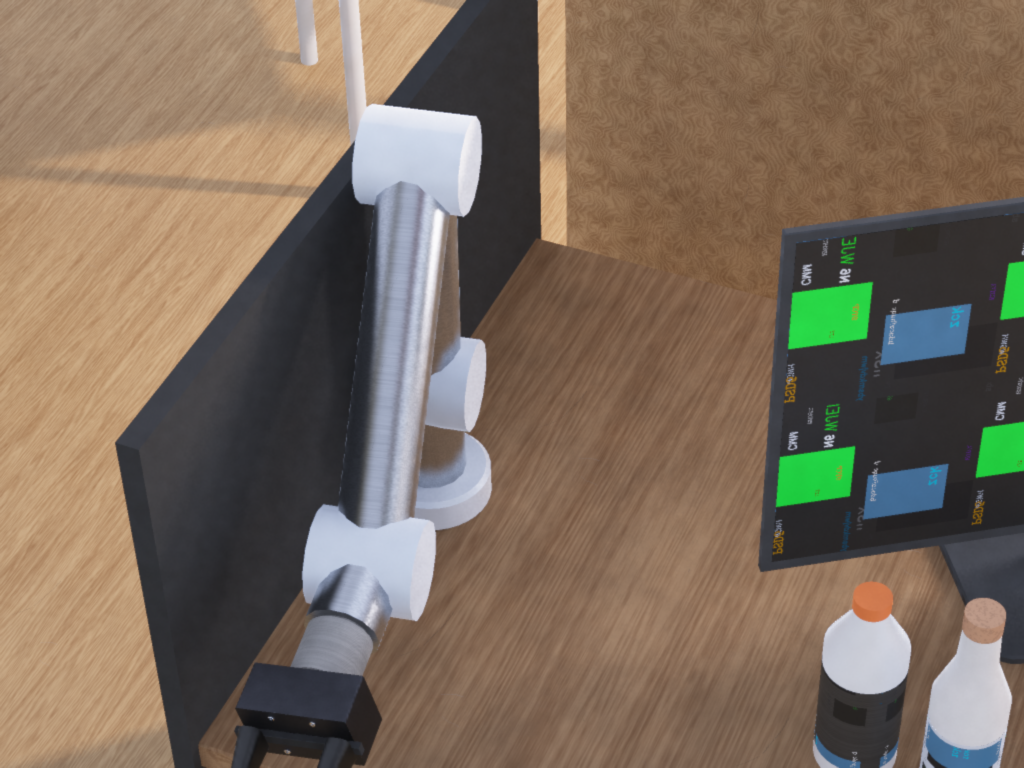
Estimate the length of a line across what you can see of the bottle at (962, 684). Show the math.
Actual size ~ 5.4 cm
Edges: (936, 680), (1009, 691)
Size in the image = sqrt((1009 - 936)**2 + (691 - 680)**2) = 74 px
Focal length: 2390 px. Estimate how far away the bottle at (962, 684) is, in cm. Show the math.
Depth = focal length * actual size / size in the image = 2390 * 5.4 / 74 = 174.4 cm
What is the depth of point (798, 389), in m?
1.858
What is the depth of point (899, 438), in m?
1.916
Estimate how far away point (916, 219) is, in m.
1.763
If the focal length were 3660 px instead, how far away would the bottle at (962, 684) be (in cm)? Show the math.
Depth = focal length * actual size / size in the image = 3660 * 5.4 / 74 = 267.1 cm
